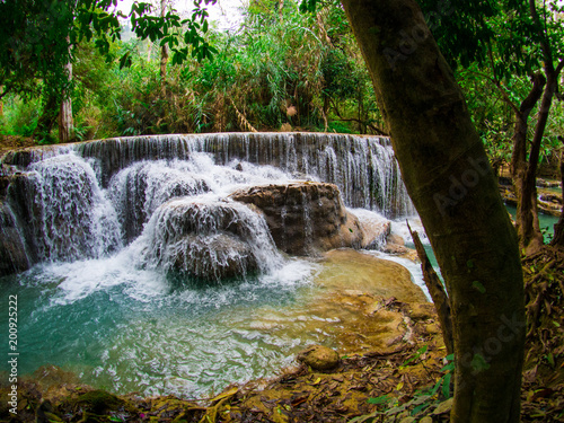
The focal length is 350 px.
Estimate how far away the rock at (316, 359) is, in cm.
310.4
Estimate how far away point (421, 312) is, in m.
3.999
